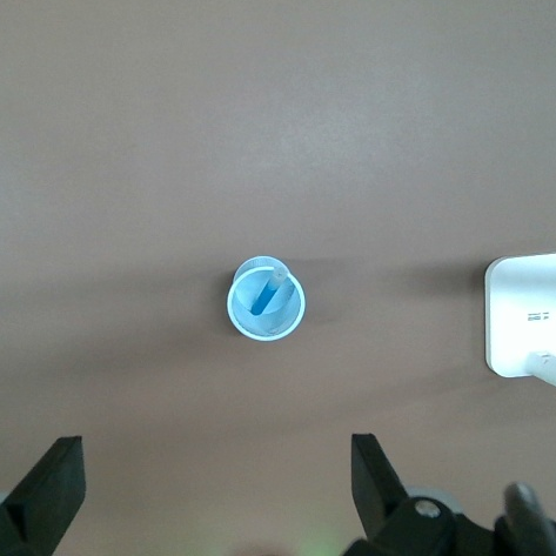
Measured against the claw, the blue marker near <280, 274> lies right.
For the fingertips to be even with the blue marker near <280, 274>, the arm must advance 38.2 cm.
